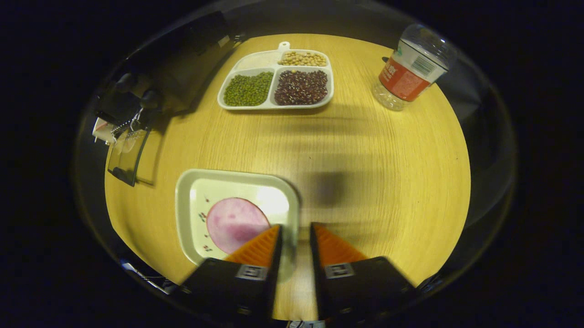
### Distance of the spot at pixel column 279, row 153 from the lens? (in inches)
About 6.1 in.

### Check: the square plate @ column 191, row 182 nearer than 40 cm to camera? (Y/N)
Y

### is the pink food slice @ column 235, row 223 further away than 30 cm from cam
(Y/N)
N

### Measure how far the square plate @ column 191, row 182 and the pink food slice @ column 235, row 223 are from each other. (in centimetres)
Approximately 8.4 cm.

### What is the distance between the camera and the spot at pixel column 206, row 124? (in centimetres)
Roughly 17.3 cm from the viewpoint.

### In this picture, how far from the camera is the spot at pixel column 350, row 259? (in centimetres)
Maybe 7.4 cm.

